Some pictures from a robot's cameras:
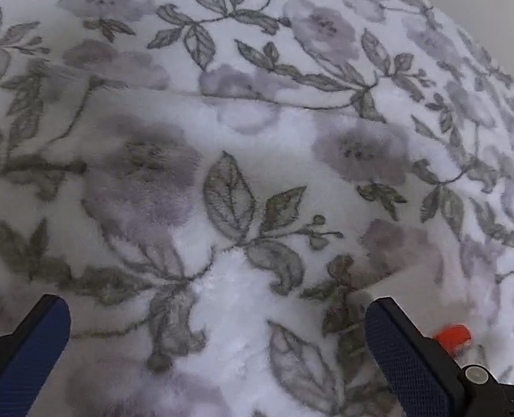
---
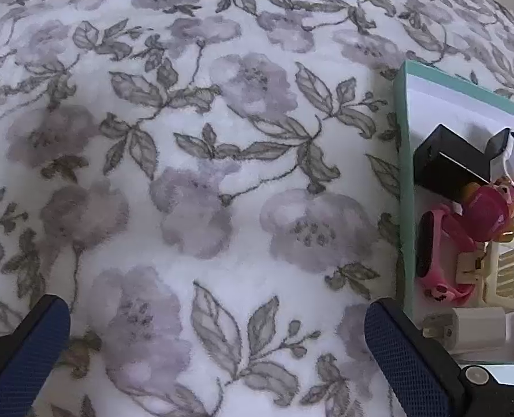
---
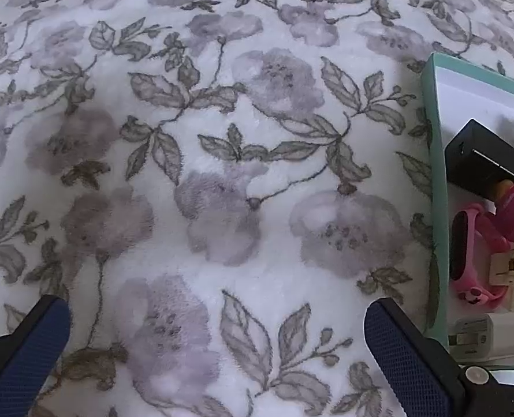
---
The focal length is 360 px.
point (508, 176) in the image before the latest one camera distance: 223 millimetres
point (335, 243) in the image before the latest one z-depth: 220 millimetres
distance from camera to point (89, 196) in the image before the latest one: 211 millimetres
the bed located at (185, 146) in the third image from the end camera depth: 179 millimetres
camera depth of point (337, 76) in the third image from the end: 233 millimetres
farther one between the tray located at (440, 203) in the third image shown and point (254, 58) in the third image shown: Point (254, 58) in the third image shown
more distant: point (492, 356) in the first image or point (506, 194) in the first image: Point (506, 194) in the first image
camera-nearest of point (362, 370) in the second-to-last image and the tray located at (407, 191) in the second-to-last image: Point (362, 370) in the second-to-last image
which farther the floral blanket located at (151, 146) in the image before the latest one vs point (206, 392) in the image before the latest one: The floral blanket located at (151, 146) in the image before the latest one
